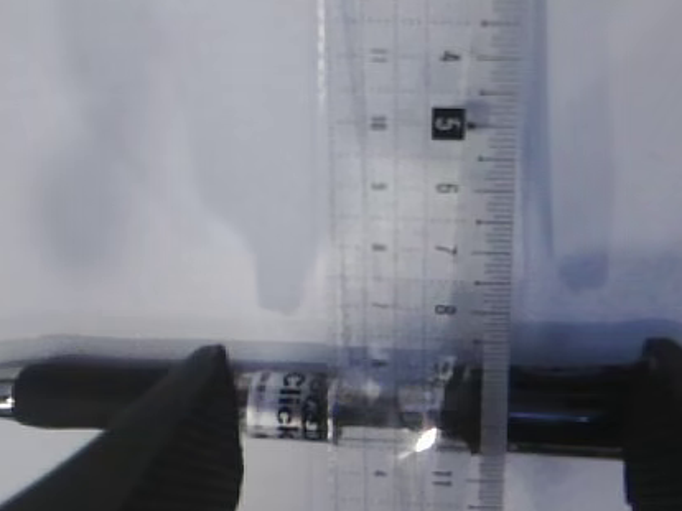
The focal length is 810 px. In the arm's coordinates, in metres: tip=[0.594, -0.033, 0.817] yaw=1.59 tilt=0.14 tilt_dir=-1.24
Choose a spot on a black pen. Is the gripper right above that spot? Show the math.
Black pen: pixel (117, 391)
Where the gripper would land: (436, 316)
Error right in the picture ~ -0.056 m
Error up in the picture ~ -0.018 m
Picture right, in the arm's axes = (cos(yaw), sin(yaw)) = (cos(1.59), sin(1.59)) = (-0.019, 1.000)
Picture up, in the arm's axes = (-sin(yaw), cos(yaw)) = (-1.000, -0.019)
Move = error right * picture right + error up * picture up = -0.056 * (-0.019, 1.000) + (-0.018) * (-1.000, -0.019) = (0.019, -0.056) m
Target = tip + move = (0.594, -0.033) + (0.019, -0.056) = (0.613, -0.089) m
Distance to move = sqrt(0.019**2 + (-0.056)**2) = 0.059 m
Lined up (within 0.02 m)? 0.059 >= 0.02, so no
